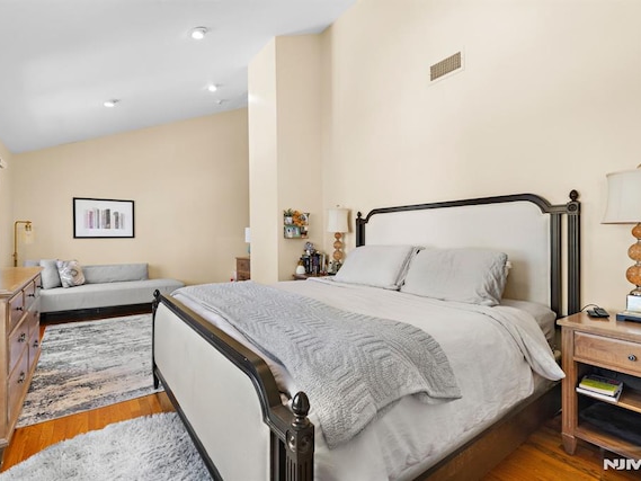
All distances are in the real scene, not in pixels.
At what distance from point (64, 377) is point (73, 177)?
3779 mm

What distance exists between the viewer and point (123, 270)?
5571mm

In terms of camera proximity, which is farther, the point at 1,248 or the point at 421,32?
the point at 1,248

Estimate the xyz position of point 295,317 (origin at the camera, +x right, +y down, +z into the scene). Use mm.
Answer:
(-112, 340, 1583)

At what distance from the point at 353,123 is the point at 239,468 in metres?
3.37

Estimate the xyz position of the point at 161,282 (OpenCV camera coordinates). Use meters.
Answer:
(-2.51, 0.66, 5.57)

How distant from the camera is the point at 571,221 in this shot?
217 centimetres

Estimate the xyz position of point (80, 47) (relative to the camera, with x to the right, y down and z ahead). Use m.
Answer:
(-1.92, -1.54, 2.80)

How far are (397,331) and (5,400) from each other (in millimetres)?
1881

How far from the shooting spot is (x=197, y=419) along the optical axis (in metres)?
1.57

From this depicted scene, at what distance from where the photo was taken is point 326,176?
4.23m

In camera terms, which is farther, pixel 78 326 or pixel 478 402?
pixel 78 326

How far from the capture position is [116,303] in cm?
499

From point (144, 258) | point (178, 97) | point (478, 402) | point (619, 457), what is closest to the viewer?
point (478, 402)

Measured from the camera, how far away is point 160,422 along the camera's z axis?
2.08 m

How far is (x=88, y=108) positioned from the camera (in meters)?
4.17

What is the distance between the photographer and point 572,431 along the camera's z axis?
6.01 feet

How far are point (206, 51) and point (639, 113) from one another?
3597 millimetres

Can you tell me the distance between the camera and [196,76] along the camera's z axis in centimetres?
421

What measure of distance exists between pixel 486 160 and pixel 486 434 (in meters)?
1.85

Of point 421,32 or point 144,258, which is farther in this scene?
point 144,258

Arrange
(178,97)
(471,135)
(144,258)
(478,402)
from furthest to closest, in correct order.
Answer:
(144,258) > (178,97) > (471,135) > (478,402)

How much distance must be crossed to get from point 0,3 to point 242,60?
8.27ft
